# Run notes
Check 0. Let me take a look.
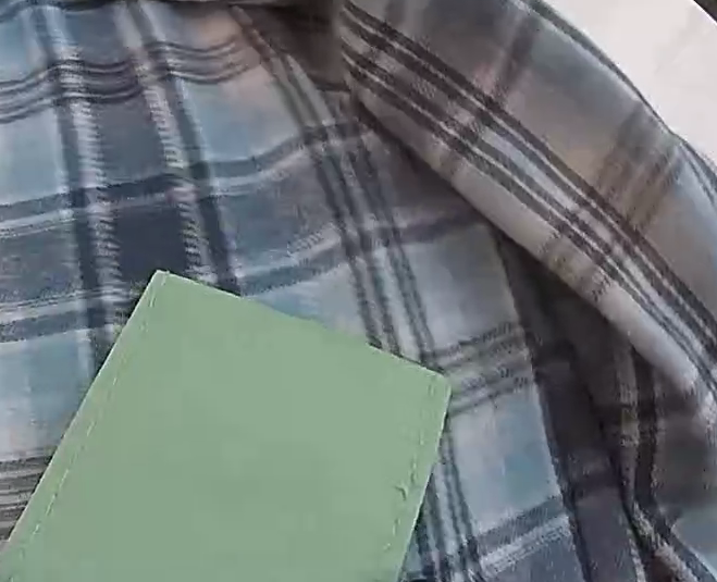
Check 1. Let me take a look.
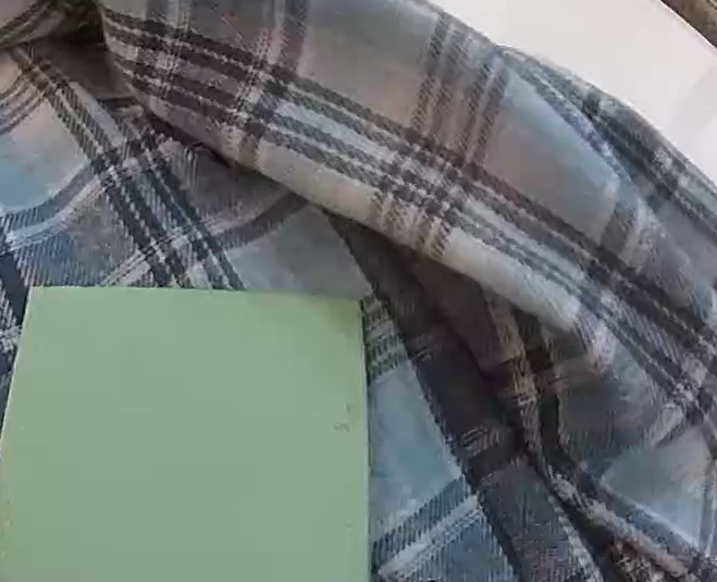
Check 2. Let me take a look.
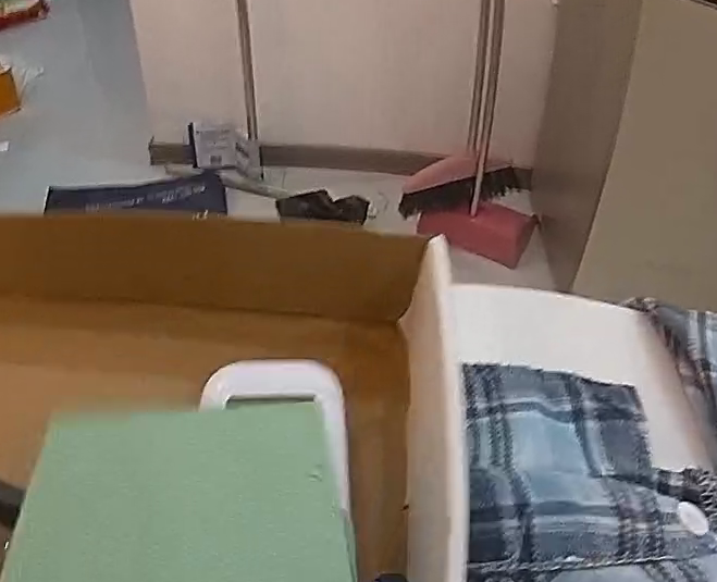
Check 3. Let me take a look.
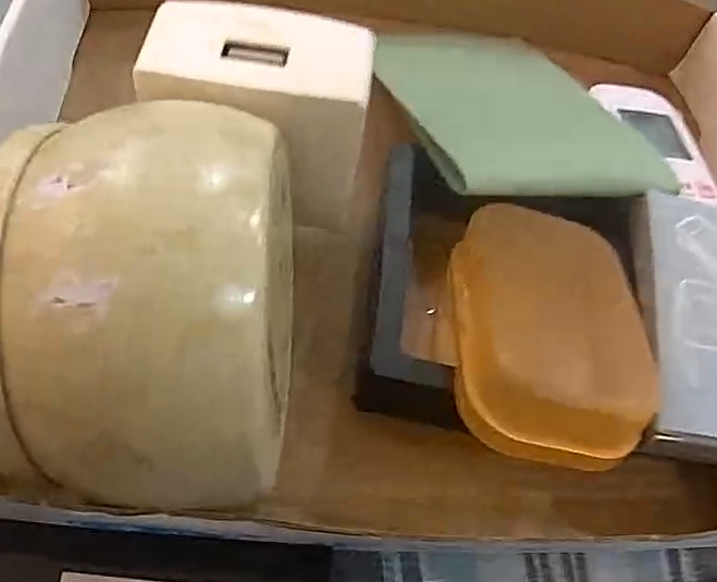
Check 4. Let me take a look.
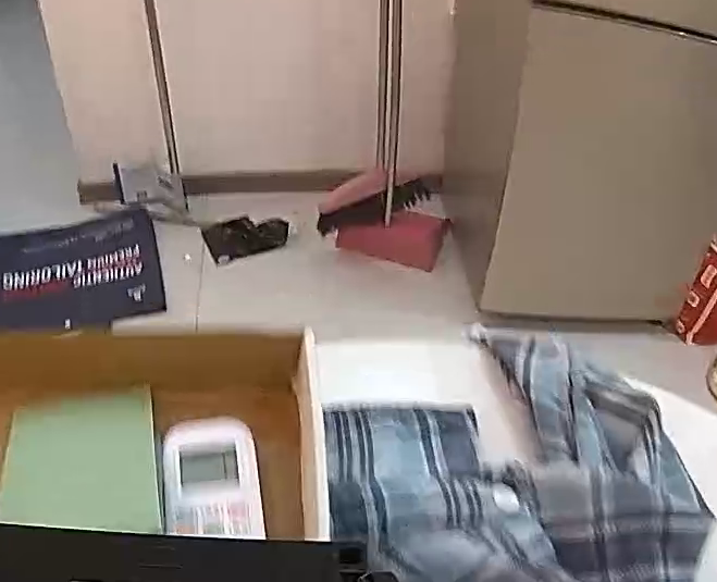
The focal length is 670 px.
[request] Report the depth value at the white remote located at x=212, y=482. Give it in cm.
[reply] 26.1 centimeters
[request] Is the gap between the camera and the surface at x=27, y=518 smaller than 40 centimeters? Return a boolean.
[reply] true
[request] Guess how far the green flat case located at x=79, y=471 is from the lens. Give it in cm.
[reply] 25.1 centimeters
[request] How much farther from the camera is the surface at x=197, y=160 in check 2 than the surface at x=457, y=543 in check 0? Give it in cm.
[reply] 147.4 centimeters
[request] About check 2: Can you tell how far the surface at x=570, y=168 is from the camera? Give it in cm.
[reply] 131.3 centimeters
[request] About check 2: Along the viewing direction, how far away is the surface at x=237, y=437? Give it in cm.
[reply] 14.3 centimeters
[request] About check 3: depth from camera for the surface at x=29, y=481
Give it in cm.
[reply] 9.5 centimeters
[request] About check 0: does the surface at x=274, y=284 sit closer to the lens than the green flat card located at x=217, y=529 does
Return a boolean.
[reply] false
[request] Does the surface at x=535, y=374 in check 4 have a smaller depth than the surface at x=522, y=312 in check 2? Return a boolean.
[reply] false
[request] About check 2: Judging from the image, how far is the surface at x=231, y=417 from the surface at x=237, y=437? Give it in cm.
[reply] 0.7 centimeters
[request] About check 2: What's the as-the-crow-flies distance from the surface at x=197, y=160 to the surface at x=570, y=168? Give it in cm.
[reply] 88.1 centimeters
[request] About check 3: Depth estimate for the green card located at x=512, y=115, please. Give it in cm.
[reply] 18.0 centimeters
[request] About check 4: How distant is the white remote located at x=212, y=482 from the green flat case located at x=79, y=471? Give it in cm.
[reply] 5.6 centimeters
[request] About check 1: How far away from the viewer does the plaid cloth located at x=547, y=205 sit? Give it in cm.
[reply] 12.6 centimeters
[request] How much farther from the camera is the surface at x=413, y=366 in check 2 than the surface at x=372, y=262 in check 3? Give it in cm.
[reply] 3.7 centimeters
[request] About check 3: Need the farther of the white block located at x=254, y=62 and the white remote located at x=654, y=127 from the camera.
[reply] the white remote
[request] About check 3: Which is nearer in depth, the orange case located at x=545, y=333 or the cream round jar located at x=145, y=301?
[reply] the cream round jar
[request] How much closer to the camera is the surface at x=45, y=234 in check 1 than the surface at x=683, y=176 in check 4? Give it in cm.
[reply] 109.1 centimeters
